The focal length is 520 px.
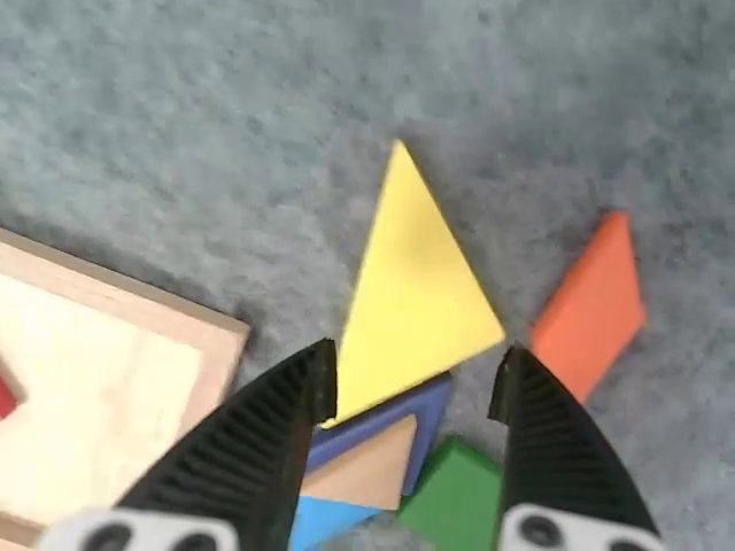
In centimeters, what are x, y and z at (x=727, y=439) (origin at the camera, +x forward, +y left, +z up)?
(18.5, -13.0, -6.0)

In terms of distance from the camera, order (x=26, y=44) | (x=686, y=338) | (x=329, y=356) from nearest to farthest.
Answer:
(x=329, y=356) → (x=26, y=44) → (x=686, y=338)

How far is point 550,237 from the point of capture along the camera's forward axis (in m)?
0.162

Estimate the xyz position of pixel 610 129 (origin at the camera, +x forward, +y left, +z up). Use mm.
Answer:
(151, -71, 40)

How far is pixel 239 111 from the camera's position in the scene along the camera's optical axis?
0.491 ft

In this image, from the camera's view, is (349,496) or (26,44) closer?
(26,44)

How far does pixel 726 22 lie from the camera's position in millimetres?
141

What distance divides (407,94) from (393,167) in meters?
0.020

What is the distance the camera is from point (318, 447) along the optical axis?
0.580 ft

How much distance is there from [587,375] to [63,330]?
168 mm

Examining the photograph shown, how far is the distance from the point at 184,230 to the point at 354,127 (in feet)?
0.199

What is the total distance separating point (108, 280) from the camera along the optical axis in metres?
0.157

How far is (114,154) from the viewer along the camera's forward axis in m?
0.154

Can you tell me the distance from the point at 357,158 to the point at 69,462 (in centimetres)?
14.9

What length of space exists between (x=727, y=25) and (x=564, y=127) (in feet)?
0.163

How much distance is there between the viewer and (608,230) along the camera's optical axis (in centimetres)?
15.3

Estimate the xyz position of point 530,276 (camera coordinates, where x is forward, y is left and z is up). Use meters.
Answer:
(0.166, -0.053, -0.002)

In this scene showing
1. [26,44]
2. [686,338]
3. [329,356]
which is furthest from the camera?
[686,338]

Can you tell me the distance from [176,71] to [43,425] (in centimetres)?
13.0

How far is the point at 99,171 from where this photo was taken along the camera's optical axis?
0.156 m

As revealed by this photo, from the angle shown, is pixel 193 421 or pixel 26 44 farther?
pixel 193 421

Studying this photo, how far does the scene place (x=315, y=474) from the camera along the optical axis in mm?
180

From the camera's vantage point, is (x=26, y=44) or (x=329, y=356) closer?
(x=329, y=356)
